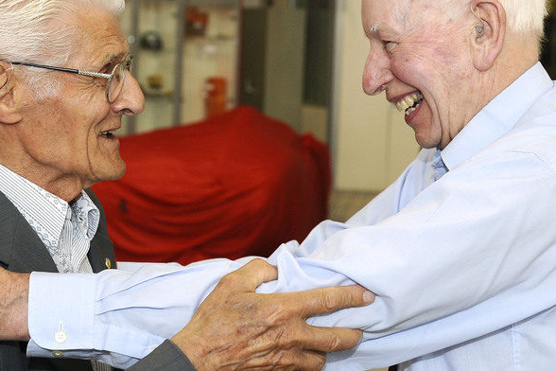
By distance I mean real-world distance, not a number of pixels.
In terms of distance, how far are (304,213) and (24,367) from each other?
4.96 meters

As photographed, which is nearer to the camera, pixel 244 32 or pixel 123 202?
pixel 123 202

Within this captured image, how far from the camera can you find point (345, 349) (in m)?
1.30

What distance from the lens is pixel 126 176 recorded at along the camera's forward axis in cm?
548

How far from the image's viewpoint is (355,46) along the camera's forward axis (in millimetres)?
9940

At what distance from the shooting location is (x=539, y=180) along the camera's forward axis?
4.08 feet

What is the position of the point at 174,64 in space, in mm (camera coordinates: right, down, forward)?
(-1009, -1175, 8877)

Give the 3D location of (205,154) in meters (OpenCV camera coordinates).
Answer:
(-0.49, -0.21, 6.22)

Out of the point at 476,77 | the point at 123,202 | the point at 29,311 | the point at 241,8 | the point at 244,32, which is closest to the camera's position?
the point at 29,311

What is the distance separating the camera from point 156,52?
8.83 meters

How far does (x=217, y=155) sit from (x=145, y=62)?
2.90 metres

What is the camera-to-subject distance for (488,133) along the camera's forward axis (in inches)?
57.2

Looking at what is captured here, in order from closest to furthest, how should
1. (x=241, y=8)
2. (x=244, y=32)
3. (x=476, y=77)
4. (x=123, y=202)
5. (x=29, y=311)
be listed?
(x=29, y=311), (x=476, y=77), (x=123, y=202), (x=241, y=8), (x=244, y=32)

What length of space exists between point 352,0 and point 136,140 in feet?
13.9

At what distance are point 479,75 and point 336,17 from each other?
28.2ft

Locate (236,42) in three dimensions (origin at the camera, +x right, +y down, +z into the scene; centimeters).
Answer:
(-41, -141, 899)

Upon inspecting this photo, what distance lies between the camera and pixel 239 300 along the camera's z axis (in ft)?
4.06

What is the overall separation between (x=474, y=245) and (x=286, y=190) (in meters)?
4.80

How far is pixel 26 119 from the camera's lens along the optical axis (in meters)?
1.47

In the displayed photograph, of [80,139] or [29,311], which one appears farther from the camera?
[80,139]

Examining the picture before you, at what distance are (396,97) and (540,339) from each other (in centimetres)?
48

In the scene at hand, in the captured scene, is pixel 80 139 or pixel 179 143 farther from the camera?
pixel 179 143

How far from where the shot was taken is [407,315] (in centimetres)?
126
